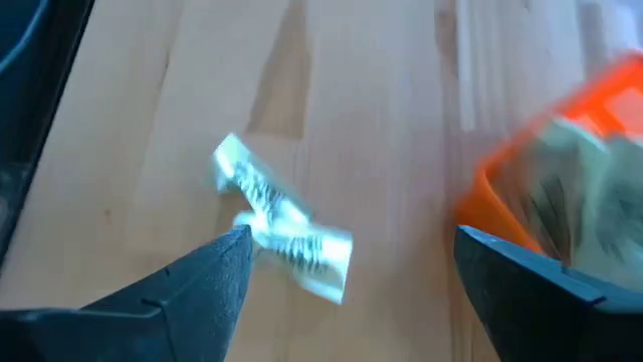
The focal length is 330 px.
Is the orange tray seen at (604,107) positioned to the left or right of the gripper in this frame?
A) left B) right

B) right

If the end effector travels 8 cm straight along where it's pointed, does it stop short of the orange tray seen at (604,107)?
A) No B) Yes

B) Yes

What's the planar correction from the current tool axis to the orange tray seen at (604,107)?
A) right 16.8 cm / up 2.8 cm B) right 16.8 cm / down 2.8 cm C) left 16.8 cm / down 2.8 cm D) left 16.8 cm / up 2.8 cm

A) right 16.8 cm / up 2.8 cm

